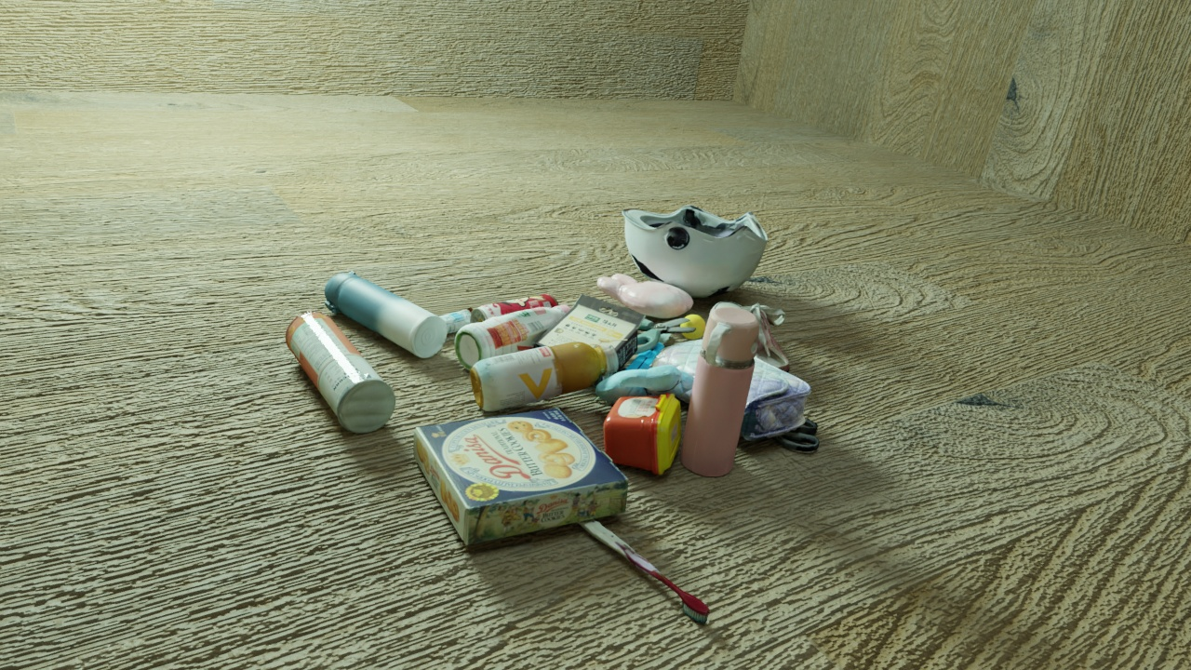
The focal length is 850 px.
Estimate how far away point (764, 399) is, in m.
1.096
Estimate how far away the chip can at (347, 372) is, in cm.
107.1
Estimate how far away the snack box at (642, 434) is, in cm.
101.5
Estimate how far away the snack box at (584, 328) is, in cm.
122.0
